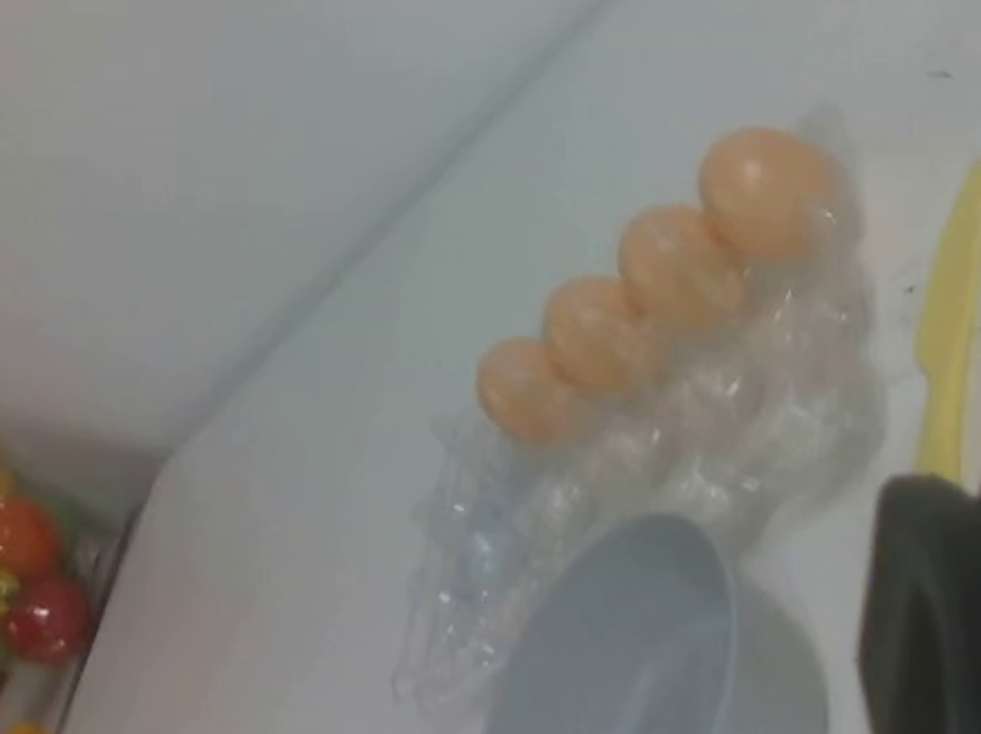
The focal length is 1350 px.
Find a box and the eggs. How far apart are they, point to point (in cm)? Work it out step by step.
Box: at (688, 435), depth ≈ 49.3 cm
Eggs: at (767, 189), depth ≈ 46.1 cm
Difference across the image ≈ 8.9 cm
Depth difference = 49.3 - 46.1 = 3.2 cm
Straight-line distance = √(difference across the image² + depth difference²) = √(8.9² + 3.2²) = 9.5 cm
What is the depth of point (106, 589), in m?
1.196
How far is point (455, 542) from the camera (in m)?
0.638
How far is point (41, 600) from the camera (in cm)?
112.2
